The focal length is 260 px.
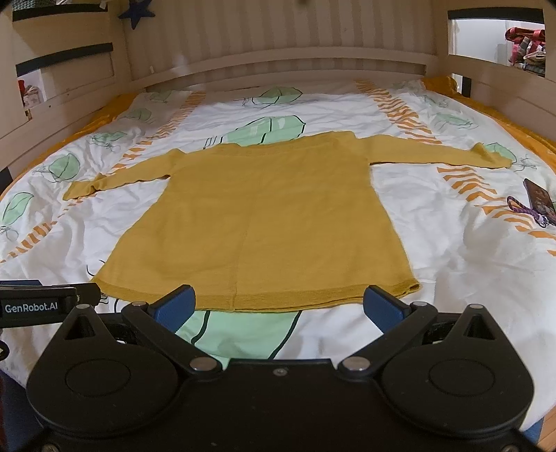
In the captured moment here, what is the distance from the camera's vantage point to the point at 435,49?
1062 millimetres

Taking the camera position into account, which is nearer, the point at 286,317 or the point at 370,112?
the point at 286,317

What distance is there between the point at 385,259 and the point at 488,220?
0.16 meters

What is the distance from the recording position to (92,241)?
1.205ft

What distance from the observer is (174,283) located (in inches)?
11.28

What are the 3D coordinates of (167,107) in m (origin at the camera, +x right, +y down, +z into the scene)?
(-0.562, -0.592, 1.088)

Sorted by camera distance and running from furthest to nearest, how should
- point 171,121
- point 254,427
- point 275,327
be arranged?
point 171,121, point 275,327, point 254,427

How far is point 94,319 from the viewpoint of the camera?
67 millimetres

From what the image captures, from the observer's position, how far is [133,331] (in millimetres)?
73

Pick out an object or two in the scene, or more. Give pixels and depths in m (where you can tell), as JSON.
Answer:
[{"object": "small mustard-yellow knit sweater", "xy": [264, 226], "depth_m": 0.348}, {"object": "purple strap", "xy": [526, 211]}]

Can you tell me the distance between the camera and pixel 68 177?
23.11 inches

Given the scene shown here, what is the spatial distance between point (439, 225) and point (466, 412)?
33.3 centimetres

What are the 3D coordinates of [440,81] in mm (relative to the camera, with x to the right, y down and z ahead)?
(858, -800, 1048)

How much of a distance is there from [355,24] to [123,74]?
1400mm

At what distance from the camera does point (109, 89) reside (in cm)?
108.7

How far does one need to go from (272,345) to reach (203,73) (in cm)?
153.0

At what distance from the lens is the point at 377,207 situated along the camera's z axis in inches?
13.53

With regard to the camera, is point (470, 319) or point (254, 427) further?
point (470, 319)
